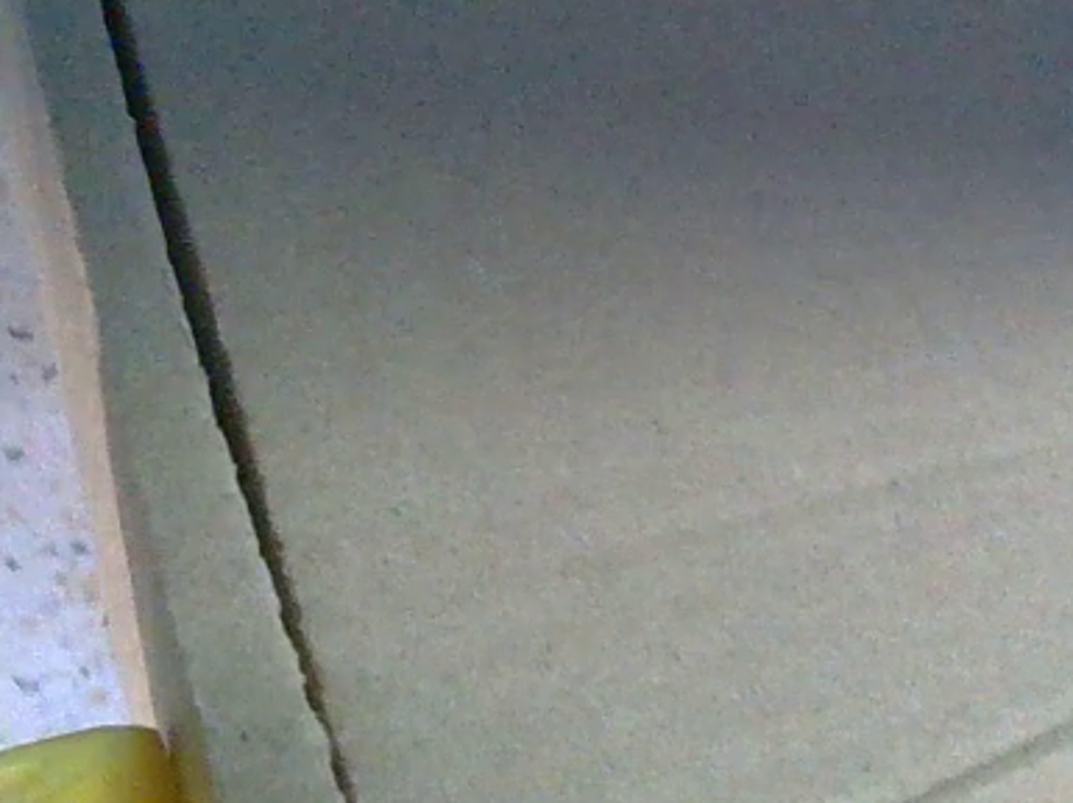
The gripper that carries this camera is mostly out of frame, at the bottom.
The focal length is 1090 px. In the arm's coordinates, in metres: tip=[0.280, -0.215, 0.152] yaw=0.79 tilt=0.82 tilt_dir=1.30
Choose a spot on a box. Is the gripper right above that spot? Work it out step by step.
Box: at (728, 372)
Where the gripper would land: (688, 779)
Gap right in the image ≈ 0.028 m
Gap up in the image ≈ 0.034 m
Image right, in the arm's axes = (cos(yaw), sin(yaw)) = (cos(0.79), sin(0.79)) = (0.704, 0.710)
Image up, in the arm's axes = (-sin(yaw), cos(yaw)) = (-0.710, 0.704)
Move = gap right · image right + gap up · image up = 0.028 · (0.704, 0.710) + 0.034 · (-0.710, 0.704) = (-0.004, 0.044) m
New position = tip + move = (0.280, -0.215) + (-0.004, 0.044) = (0.276, -0.171) m
Length of the move = √((-0.004)² + 0.044²) = 0.044 m
Lined up (within 0.02 m)? 0.044 ≥ 0.02, so no
